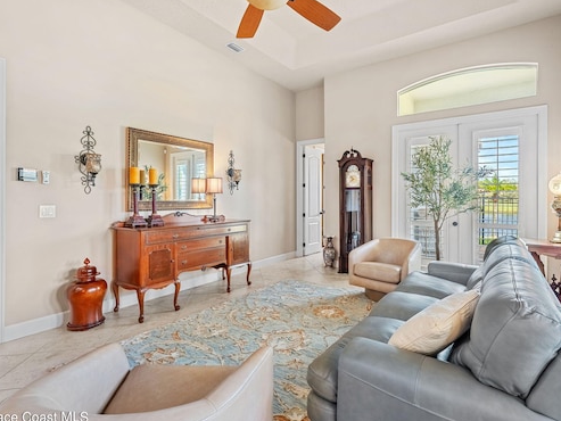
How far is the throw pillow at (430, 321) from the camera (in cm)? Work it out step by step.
Edges: (390, 345), (478, 288)
Real span ≈ 46.0 cm
Apparent span = √((478 − 390)² + (345 − 288)²) = 105 px
Focal length ≈ 320 px
Distance from the camera = focal length × real span ÷ apparent span = 320 × 46.0 ÷ 105 = 140.2 cm
